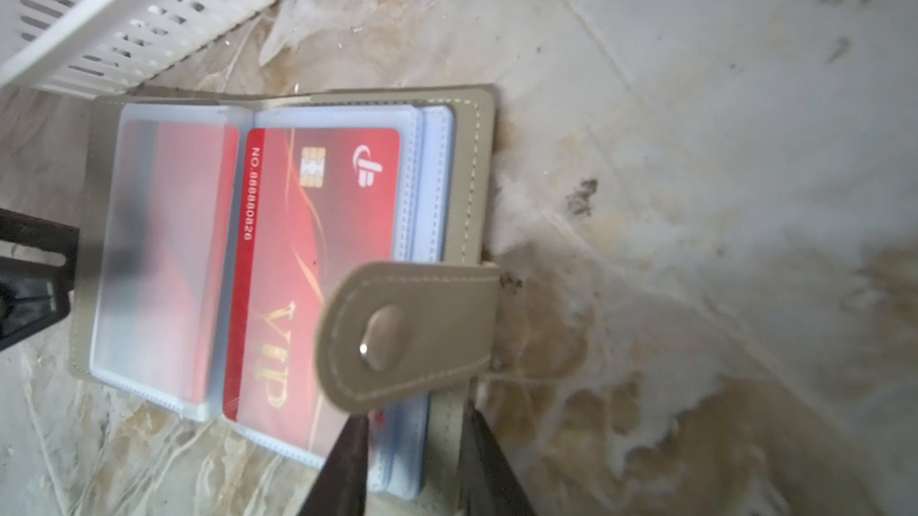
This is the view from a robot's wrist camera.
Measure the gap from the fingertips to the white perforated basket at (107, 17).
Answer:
142 millimetres
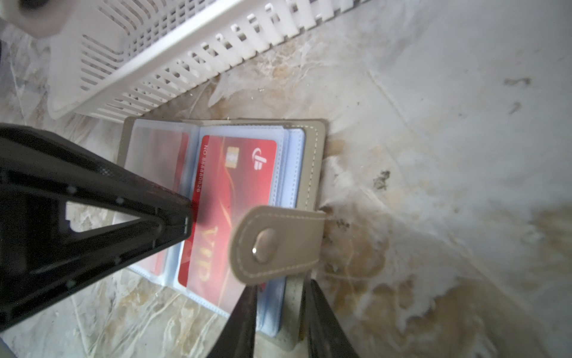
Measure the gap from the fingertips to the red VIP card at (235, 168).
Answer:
63 millimetres
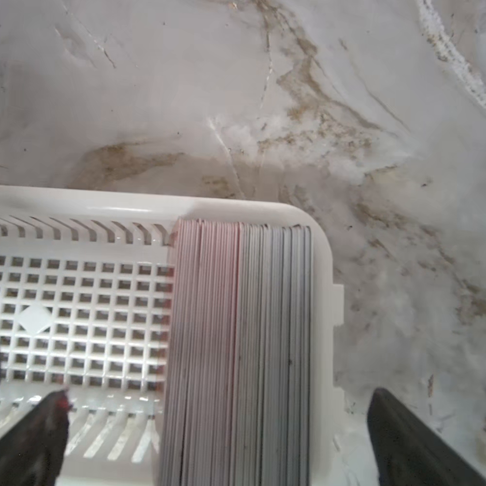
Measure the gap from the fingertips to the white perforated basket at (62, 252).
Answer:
116 millimetres
